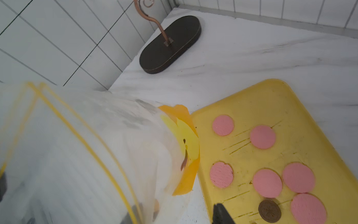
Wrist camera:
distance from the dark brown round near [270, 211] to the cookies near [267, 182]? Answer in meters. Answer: roughly 0.040 metres
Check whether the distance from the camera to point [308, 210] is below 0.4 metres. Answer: yes
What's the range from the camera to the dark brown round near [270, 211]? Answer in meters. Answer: roughly 0.271 metres
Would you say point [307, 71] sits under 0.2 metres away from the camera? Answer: no
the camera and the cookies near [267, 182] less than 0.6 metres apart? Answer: yes
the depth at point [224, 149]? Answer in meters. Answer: roughly 0.343 metres
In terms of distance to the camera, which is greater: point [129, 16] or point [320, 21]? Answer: point [129, 16]
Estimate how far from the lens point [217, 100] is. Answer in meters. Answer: roughly 0.399 metres
